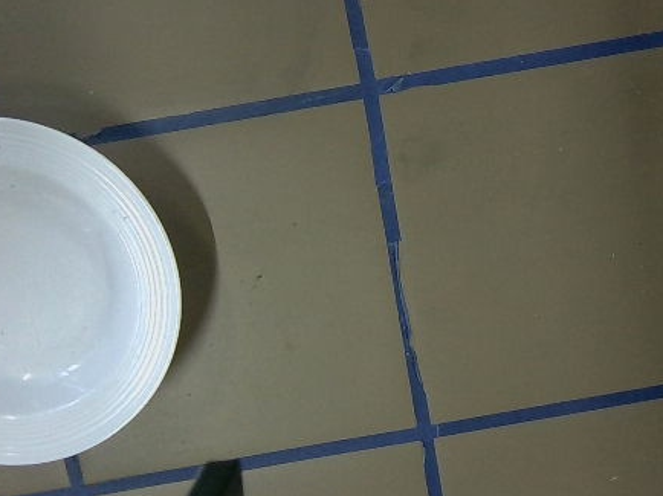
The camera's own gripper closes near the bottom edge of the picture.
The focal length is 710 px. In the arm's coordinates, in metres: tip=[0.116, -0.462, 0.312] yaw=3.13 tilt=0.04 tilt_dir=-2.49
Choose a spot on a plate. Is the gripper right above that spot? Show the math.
Plate: at (48, 293)
Going straight down, the gripper lands at: (407, 259)
Offset right in the image ≈ -0.240 m
Offset up in the image ≈ -0.016 m
Image right, in the arm's axes = (cos(yaw), sin(yaw)) = (cos(3.13), sin(3.13)) = (-1.000, 0.012)
Image up, in the arm's axes = (-sin(yaw), cos(yaw)) = (-0.012, -1.000)
Move = offset right * image right + offset up * image up = -0.240 * (-1.000, 0.012) + (-0.016) * (-0.012, -1.000) = (0.240, 0.013) m
New position = tip + move = (0.116, -0.462) + (0.240, 0.013) = (0.356, -0.449) m
Length of the move = sqrt(0.240^2 + 0.013^2) = 0.240 m
Lined up (within 0.02 m)? 0.240 >= 0.02, so no
